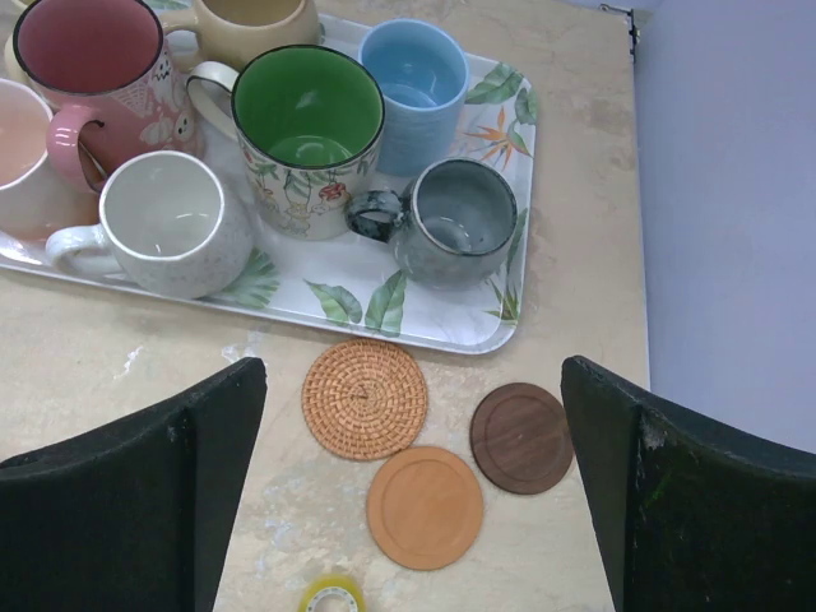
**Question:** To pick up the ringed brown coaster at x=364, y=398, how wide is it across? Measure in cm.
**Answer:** 10.0

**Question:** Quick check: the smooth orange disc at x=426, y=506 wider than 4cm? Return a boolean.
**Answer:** true

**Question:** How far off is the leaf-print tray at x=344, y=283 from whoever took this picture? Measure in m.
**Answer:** 0.425

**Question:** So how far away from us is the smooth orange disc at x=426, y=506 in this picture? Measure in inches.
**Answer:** 15.1

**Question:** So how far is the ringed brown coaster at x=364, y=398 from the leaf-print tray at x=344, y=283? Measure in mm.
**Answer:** 98

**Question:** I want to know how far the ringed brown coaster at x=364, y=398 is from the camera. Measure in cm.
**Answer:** 40.1

